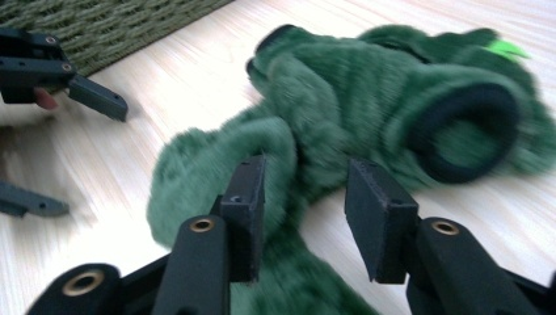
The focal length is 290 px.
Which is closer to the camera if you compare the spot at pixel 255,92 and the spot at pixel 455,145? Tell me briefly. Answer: Pretty sure it's the spot at pixel 455,145.
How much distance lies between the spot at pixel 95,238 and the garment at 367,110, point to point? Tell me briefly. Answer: That's roughly 18.1 centimetres.
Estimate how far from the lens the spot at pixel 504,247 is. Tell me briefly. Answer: It's 14.3 centimetres away.
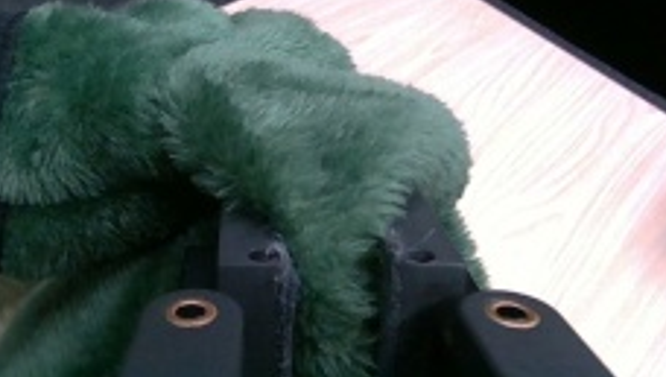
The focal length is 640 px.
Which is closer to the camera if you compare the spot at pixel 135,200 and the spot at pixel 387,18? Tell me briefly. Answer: Pretty sure it's the spot at pixel 135,200.
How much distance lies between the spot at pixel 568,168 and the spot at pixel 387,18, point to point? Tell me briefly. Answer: That's roughly 23.5 centimetres.
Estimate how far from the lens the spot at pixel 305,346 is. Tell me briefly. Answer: It's 8.6 centimetres away.
